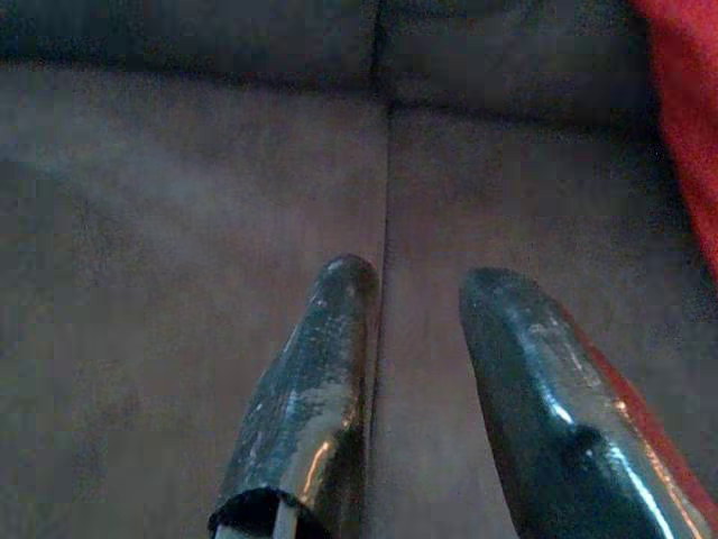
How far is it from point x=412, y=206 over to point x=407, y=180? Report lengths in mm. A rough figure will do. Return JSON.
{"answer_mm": 30}
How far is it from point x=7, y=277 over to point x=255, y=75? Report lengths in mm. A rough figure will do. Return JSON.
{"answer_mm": 277}
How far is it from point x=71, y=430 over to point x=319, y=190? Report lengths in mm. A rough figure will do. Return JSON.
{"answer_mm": 236}
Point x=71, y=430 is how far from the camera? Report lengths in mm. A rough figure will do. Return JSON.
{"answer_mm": 259}
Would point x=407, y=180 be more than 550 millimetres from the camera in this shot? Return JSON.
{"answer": false}
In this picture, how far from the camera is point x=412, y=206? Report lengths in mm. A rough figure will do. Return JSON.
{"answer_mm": 393}
